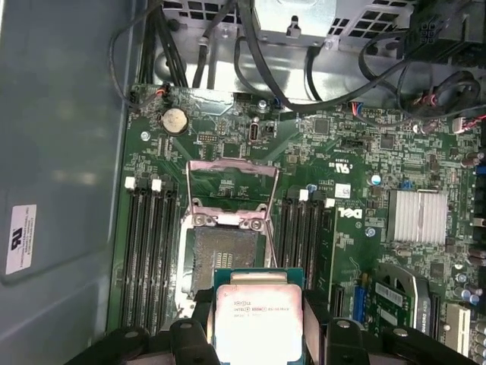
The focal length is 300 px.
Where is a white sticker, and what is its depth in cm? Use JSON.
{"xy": [20, 237], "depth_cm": 13.8}
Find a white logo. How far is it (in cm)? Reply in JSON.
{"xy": [349, 214], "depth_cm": 25.6}
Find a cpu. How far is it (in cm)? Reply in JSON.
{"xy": [257, 318], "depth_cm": 14.4}
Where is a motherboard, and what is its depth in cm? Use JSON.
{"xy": [356, 151], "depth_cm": 25.8}
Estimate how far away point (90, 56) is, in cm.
18.6
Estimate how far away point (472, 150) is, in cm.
26.2
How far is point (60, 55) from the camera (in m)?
0.154
